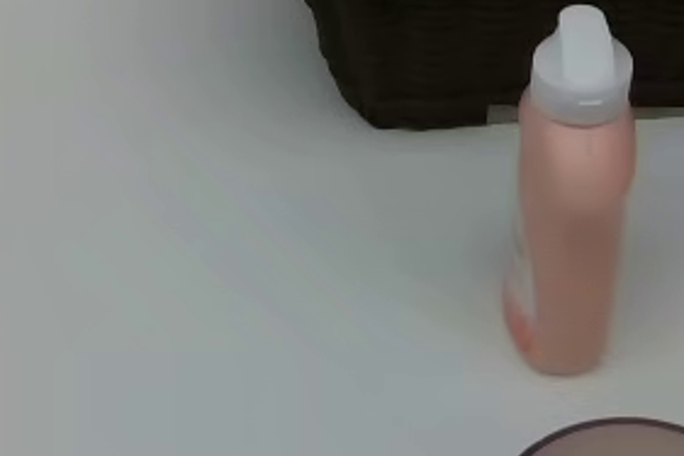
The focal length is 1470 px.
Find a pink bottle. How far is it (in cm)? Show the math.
Location: (575, 118)
Edge pixels: (520, 186), (627, 195)
Size in the image = sqrt((627 - 520)^2 + (195 - 186)^2) = 107 px
Physical size: about 3.1 cm
Distance = focal length * physical size / size in the image = 1470 * 3.1 / 107 = 42.6 cm
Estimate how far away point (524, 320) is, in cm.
46.1
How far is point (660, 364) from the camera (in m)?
0.47
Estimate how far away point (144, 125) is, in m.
0.55
